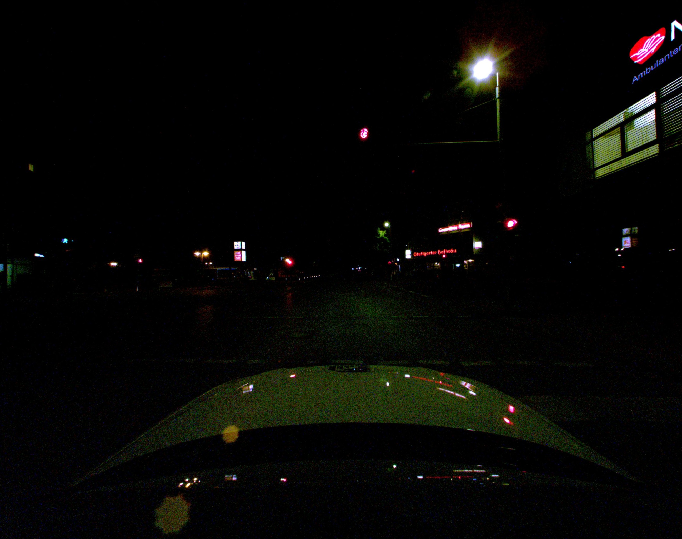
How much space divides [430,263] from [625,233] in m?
29.8

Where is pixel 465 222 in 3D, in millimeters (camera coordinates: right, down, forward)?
(15873, -5894, 33750)

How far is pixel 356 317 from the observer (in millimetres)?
8180

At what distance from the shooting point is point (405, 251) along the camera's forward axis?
48.0m

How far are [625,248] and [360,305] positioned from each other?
47.5 feet

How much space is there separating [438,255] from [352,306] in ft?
96.1

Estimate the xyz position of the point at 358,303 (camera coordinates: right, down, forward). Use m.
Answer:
(0.57, 1.59, 11.69)

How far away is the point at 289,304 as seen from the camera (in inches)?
453

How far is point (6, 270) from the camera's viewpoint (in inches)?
475

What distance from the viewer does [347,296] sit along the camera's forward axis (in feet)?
48.7

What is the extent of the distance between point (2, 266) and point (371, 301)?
17.6 metres

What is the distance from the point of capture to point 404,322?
739 centimetres

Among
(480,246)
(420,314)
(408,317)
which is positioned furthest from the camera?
(480,246)

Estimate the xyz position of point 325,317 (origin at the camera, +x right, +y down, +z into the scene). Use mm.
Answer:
(-660, 1586, 8284)

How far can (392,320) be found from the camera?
303 inches

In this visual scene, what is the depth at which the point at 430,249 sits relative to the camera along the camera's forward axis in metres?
38.0

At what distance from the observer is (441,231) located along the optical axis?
36.4 m

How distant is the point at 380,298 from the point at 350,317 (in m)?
5.58

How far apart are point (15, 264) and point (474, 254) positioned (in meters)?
40.0

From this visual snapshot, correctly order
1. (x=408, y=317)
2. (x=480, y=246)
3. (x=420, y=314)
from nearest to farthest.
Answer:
(x=408, y=317) < (x=420, y=314) < (x=480, y=246)

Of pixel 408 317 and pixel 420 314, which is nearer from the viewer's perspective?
pixel 408 317
